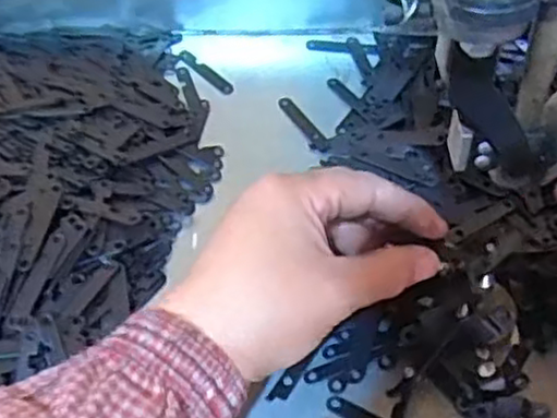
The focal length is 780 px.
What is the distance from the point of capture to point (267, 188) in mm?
324

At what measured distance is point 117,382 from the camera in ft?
0.89

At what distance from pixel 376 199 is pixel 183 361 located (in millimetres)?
112

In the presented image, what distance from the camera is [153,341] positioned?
0.29m

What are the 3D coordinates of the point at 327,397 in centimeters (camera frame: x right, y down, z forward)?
(2.3, 8.6, 35.9)

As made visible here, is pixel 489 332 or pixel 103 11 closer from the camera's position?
pixel 489 332

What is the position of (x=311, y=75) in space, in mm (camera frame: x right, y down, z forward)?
(22, -87, 514)

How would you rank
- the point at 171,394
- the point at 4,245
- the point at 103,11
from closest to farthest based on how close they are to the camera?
the point at 171,394 → the point at 4,245 → the point at 103,11

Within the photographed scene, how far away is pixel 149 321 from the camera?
30.0cm

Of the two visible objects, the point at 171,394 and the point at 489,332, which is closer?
the point at 171,394

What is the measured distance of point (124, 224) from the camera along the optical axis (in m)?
0.41

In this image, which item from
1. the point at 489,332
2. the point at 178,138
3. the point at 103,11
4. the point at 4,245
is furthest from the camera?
the point at 103,11

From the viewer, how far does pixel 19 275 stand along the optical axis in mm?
384

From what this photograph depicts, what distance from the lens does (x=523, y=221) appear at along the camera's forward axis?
1.337 ft

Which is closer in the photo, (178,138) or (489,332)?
(489,332)

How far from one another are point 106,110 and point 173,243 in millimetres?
106

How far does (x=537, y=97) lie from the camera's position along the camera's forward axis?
273 millimetres

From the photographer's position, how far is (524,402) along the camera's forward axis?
338mm

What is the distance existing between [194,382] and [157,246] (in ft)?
0.47

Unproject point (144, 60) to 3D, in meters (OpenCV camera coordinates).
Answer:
(-0.088, -0.098, 0.520)

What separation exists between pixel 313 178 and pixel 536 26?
11.3cm

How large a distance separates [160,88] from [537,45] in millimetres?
291

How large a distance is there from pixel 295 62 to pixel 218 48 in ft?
0.18
